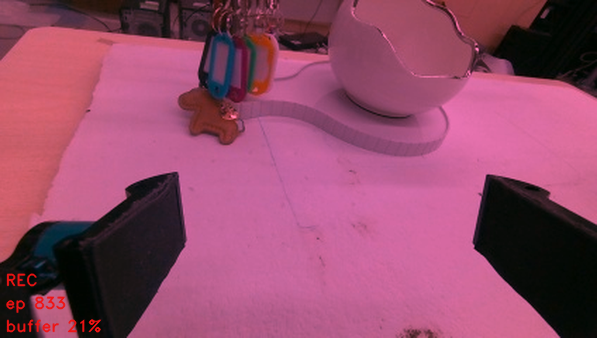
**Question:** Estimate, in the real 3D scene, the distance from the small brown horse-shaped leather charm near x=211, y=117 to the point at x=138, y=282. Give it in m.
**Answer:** 0.189 meters

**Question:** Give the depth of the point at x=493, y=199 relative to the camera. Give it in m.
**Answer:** 0.088 meters

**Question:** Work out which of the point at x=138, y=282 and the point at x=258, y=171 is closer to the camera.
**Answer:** the point at x=138, y=282

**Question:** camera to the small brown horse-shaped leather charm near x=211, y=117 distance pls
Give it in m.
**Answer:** 0.239 meters

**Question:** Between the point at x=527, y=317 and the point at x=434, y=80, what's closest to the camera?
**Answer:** the point at x=527, y=317

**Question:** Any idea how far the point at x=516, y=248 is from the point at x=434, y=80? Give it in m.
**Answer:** 0.195 meters

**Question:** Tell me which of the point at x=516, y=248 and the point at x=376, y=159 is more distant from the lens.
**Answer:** the point at x=376, y=159

